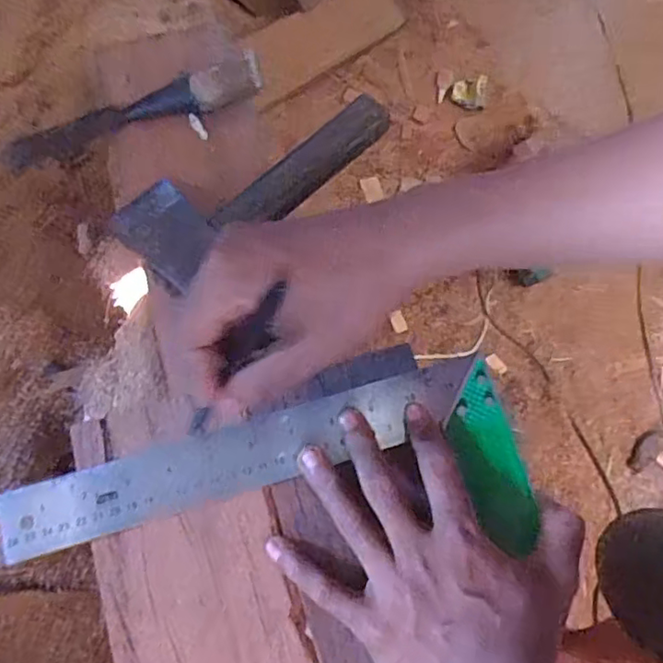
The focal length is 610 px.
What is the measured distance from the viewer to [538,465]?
47.41 inches

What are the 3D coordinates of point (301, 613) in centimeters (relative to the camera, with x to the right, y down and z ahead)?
(-1.7, 16.2, 34.8)

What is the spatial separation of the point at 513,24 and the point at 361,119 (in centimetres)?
135.5

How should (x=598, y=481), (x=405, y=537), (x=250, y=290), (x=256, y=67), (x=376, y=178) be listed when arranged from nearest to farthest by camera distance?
1. (x=250, y=290)
2. (x=405, y=537)
3. (x=256, y=67)
4. (x=598, y=481)
5. (x=376, y=178)

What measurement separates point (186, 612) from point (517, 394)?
1.00 metres

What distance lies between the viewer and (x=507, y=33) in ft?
5.29

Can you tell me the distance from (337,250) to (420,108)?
4.210ft

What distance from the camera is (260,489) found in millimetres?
362

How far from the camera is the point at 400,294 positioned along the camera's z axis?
0.27 m

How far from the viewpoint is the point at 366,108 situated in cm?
51.6

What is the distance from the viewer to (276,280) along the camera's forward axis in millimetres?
265

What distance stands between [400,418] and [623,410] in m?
1.04

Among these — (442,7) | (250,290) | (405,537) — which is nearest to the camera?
(250,290)

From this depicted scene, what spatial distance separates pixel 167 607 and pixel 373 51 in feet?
4.53

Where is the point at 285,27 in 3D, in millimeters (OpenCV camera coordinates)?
(-99, -663, 1317)

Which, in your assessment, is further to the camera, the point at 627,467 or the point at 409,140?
the point at 409,140

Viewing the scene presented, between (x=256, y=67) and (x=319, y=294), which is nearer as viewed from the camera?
(x=319, y=294)

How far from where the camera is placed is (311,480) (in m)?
0.36

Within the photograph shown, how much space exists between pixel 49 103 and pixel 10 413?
1.540 feet

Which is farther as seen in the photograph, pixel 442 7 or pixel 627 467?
pixel 442 7

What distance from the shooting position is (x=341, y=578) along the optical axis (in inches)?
13.69

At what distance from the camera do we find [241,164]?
575 mm

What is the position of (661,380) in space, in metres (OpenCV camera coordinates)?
(0.686, 0.102, 1.270)
